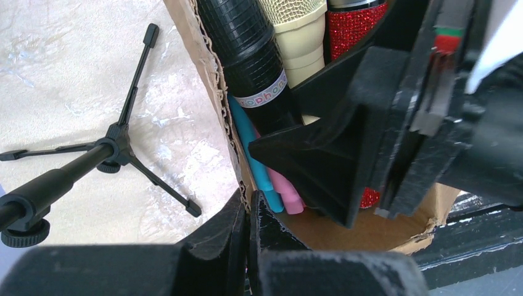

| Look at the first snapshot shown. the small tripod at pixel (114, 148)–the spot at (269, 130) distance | 16.4 cm |
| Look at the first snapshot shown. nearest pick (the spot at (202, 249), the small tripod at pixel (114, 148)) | the spot at (202, 249) |
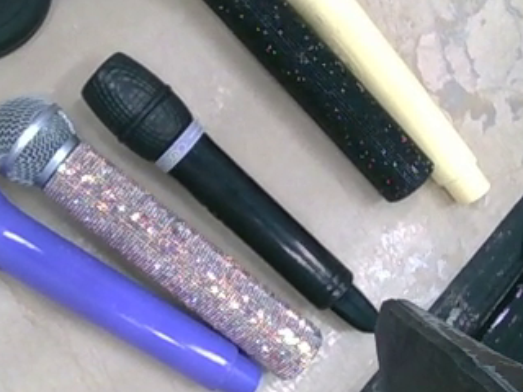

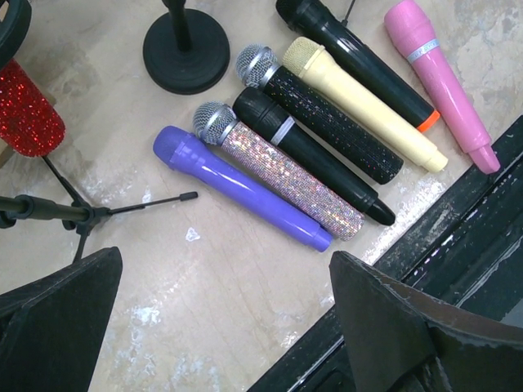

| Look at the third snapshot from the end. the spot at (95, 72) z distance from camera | 27.1 cm |
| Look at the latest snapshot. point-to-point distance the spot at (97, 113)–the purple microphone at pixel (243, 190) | 21.2 cm |
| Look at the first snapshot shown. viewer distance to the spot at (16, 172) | 29.1 cm |
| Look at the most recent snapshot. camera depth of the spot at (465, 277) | 44.0 cm |
